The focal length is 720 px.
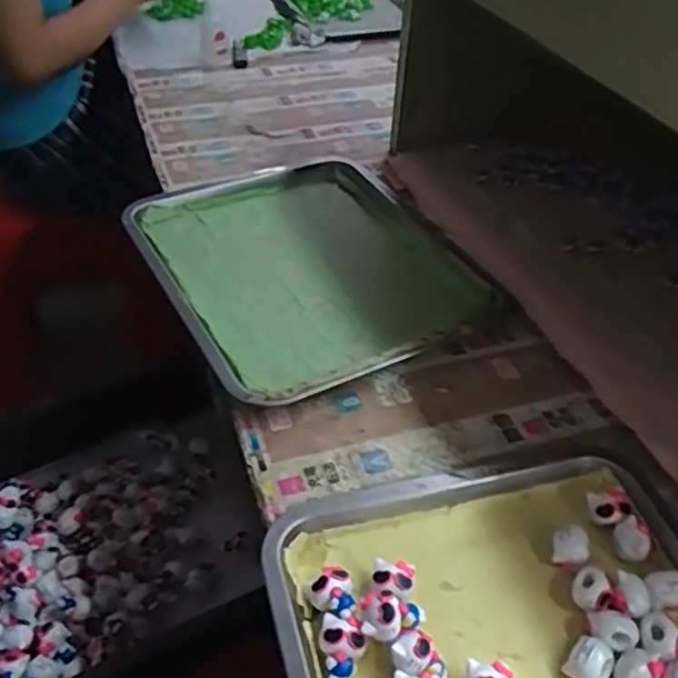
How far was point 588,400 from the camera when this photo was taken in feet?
1.799

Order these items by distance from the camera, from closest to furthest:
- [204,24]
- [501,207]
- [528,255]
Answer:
[528,255]
[501,207]
[204,24]

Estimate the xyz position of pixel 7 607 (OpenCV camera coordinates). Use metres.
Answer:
(-0.280, 0.227, 0.611)

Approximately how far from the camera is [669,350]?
22.84 inches

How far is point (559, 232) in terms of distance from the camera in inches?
27.46

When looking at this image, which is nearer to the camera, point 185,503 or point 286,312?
point 286,312

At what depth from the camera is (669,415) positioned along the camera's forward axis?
21.08 inches

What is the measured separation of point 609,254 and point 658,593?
34.4 cm

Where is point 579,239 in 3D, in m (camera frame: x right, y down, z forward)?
(0.226, -0.094, 0.681)

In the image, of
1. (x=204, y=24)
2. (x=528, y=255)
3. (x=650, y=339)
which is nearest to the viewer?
(x=650, y=339)

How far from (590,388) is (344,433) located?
7.72 inches

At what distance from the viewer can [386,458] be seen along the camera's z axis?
19.66 inches

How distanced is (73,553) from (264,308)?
0.291 metres

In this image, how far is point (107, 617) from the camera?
61.7 centimetres

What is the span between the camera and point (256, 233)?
0.704 metres

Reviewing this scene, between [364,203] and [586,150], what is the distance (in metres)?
0.278

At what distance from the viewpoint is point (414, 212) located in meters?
0.717

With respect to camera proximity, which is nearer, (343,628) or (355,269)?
(343,628)

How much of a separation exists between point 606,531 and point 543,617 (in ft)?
0.243

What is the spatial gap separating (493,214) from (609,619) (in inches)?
16.73

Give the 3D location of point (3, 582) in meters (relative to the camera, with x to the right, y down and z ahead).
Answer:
(-0.293, 0.212, 0.631)

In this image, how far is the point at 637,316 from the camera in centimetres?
60.8
